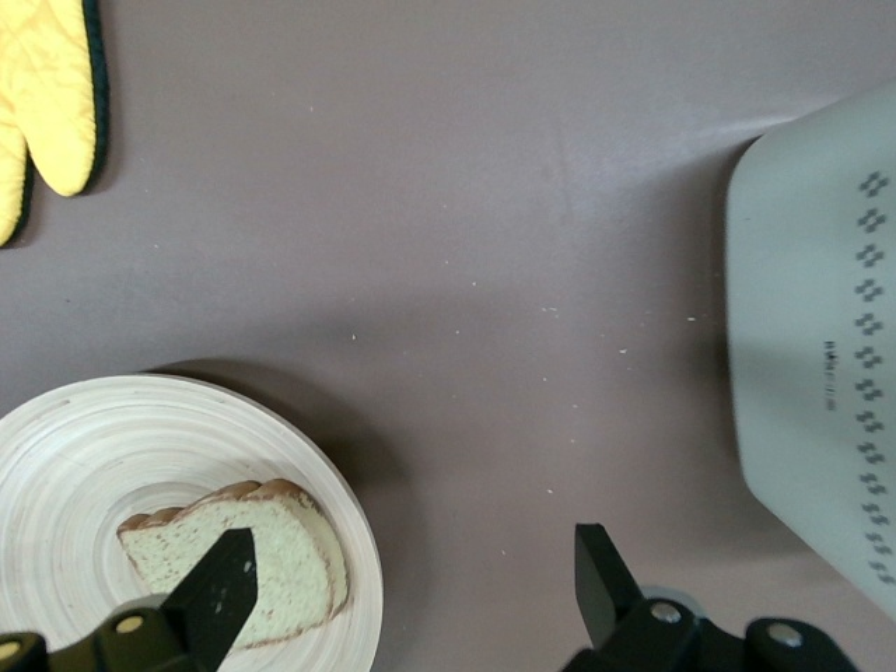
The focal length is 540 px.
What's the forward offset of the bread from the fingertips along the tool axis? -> The bread is 18.4 cm ahead.
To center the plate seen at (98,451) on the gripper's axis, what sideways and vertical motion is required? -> Shift 22.8 cm left and 4.1 cm down.
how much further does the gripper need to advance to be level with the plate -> Still 20.2 cm.
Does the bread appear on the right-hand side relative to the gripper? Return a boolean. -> false
